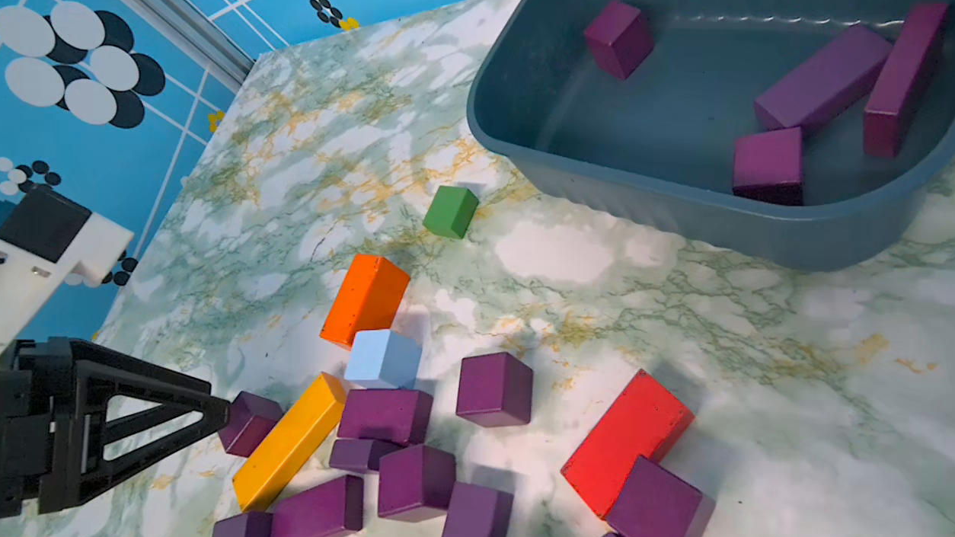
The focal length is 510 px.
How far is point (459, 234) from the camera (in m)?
0.348
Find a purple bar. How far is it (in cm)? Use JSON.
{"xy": [829, 81], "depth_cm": 25.3}
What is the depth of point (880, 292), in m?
0.222
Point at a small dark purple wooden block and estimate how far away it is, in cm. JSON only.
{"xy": [321, 513], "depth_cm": 29.3}
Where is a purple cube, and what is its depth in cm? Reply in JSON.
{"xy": [494, 392], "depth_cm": 25.5}
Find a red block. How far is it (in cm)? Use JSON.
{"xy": [646, 417], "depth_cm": 23.0}
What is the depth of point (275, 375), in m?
0.385
